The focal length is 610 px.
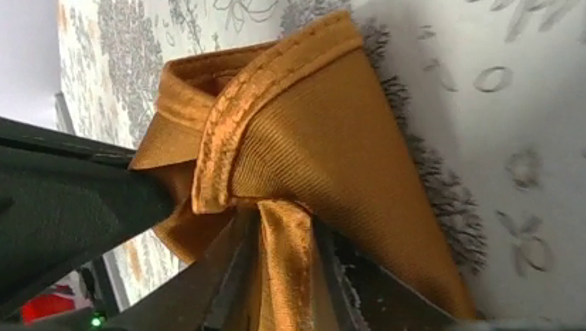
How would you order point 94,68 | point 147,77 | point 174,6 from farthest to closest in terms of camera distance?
point 94,68 → point 147,77 → point 174,6

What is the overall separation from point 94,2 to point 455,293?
36.3 centimetres

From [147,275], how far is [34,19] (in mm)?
375

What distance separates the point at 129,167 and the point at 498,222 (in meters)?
0.084

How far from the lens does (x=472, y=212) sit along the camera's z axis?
0.371ft

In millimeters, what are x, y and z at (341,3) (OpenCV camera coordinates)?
(11, -37, 139)

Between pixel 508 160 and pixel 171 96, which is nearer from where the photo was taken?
pixel 508 160

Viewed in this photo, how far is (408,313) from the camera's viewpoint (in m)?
0.082

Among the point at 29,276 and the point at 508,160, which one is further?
the point at 29,276

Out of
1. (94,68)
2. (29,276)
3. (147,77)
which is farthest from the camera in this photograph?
(94,68)

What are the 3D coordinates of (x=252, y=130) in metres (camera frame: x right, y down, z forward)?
(-0.008, -0.007, 0.120)

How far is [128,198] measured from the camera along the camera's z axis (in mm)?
142

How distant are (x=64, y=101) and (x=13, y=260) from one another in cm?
53.1

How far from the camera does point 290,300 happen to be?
128mm

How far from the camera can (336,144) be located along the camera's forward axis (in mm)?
120

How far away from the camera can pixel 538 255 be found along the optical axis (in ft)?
0.330

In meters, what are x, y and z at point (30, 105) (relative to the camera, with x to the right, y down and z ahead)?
(-0.304, -0.070, 0.701)

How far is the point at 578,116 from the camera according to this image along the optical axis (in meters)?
0.089

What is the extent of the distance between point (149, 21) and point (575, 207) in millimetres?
238

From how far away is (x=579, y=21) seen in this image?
0.283 ft

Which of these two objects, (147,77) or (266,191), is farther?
(147,77)

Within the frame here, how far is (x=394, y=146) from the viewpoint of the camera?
0.403ft

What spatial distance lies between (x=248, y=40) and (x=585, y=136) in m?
0.121
